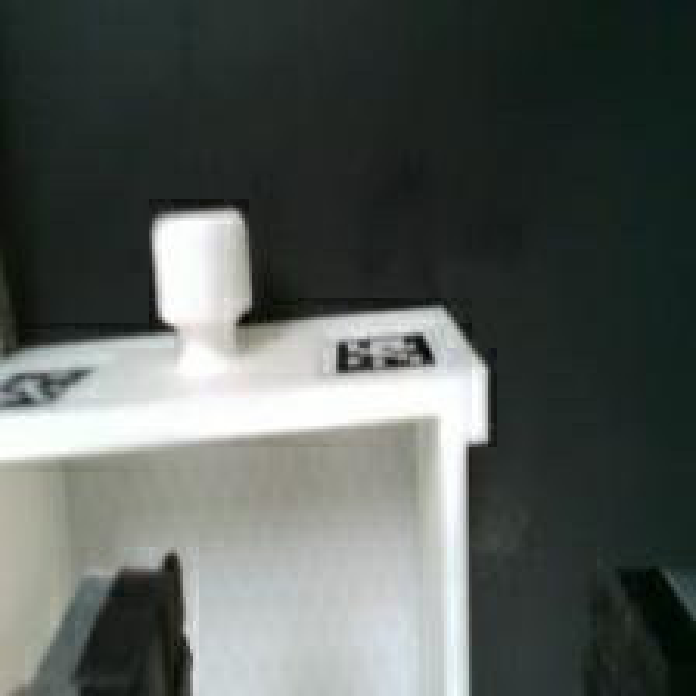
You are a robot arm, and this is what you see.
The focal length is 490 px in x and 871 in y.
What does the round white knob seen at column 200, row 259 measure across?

2.0cm

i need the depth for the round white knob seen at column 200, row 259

10.4cm

